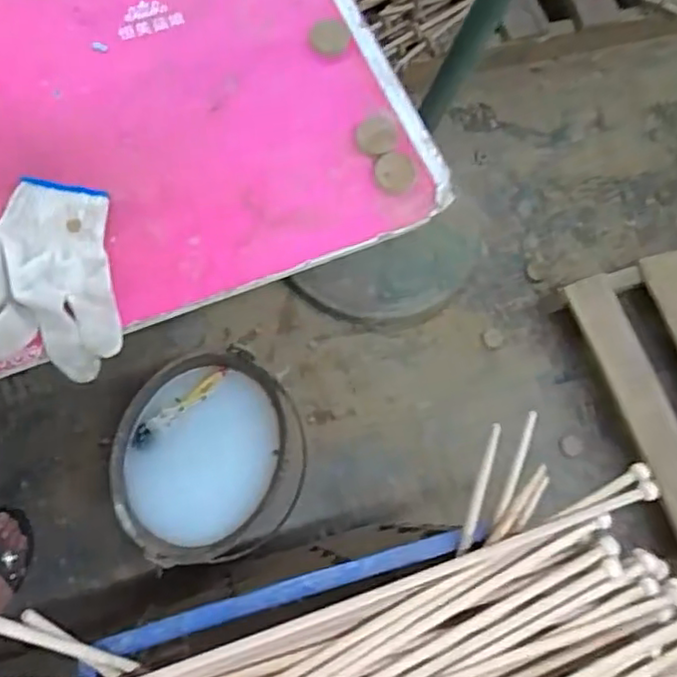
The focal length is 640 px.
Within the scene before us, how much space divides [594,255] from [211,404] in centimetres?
77.7

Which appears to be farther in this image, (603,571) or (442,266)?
(442,266)

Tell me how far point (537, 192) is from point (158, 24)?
3.097ft

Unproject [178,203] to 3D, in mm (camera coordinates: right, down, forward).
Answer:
(-128, -108, 492)

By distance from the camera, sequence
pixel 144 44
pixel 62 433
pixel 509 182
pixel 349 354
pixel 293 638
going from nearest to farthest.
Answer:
1. pixel 144 44
2. pixel 293 638
3. pixel 62 433
4. pixel 349 354
5. pixel 509 182

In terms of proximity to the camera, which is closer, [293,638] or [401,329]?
[293,638]

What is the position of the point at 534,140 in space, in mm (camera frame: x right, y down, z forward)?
(390, -405, 1317)

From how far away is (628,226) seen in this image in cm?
128.5

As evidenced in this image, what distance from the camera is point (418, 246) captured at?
1.16 meters

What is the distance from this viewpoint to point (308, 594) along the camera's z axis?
26.70 inches

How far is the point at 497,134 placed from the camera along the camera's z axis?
1306 mm

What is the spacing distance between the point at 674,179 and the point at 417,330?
0.62m

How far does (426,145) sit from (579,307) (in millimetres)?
698

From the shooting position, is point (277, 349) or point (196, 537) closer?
point (196, 537)

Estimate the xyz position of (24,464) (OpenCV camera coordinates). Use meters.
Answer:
(-0.507, 0.201, 1.006)

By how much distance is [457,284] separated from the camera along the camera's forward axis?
1187mm

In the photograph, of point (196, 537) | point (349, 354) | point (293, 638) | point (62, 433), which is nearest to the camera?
point (293, 638)

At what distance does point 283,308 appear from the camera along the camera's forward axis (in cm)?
113.2

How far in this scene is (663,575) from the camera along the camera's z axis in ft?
2.35

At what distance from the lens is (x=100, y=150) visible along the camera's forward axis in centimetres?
48.6

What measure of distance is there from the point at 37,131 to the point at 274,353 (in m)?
0.68

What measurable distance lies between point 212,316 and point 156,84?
0.62 meters

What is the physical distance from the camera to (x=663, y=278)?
1.17m
